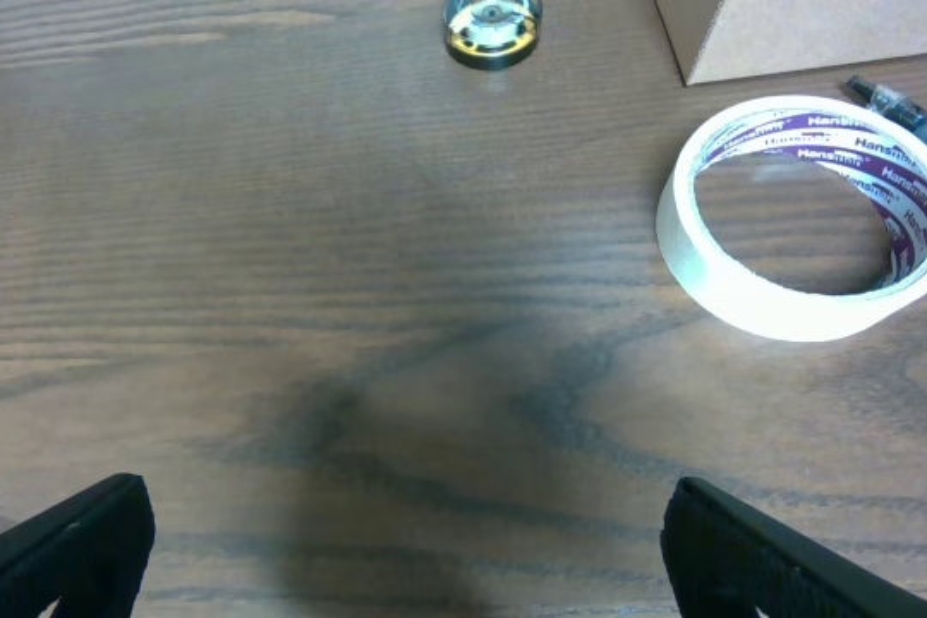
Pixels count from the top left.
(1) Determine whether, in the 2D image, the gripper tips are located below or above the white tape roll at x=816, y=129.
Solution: The gripper tips appear below the white tape roll at x=816, y=129 in the 2D image.
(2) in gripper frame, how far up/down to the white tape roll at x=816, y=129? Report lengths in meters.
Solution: For the arm to point straight at the white tape roll at x=816, y=129, its up/down shift in the tool frame is 0.042 m up.
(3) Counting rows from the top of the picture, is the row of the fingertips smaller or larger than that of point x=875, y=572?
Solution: The row number is smaller for the fingertips.
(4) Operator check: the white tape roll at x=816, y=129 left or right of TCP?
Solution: For alignment with the white tape roll at x=816, y=129, the direction of travel is right.
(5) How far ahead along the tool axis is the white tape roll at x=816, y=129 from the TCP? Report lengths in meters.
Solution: In the pointing direction, the distance still to close between the jaws and the white tape roll at x=816, y=129 is 0.147 m.
